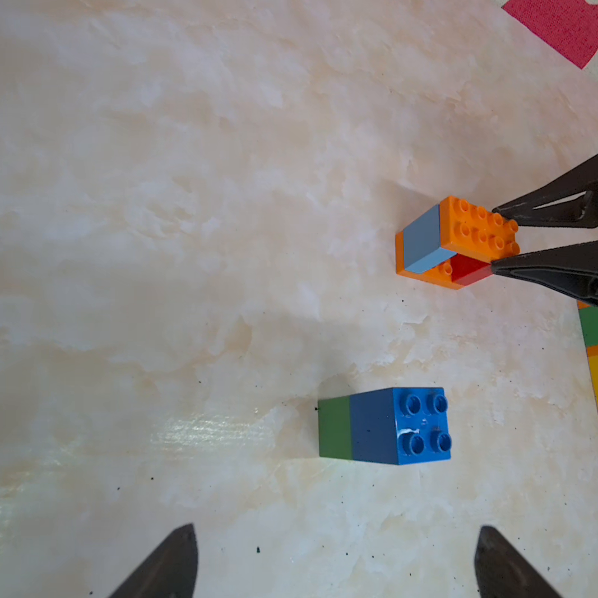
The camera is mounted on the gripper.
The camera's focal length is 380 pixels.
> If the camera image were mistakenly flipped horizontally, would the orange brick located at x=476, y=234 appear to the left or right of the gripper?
left
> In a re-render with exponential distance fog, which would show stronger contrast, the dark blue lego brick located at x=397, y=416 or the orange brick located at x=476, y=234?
the dark blue lego brick
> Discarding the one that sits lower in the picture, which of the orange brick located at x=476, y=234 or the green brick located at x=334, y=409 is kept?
the orange brick
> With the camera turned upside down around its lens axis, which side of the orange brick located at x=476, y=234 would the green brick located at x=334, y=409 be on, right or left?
right
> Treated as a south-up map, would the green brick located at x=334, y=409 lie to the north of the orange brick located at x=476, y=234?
yes
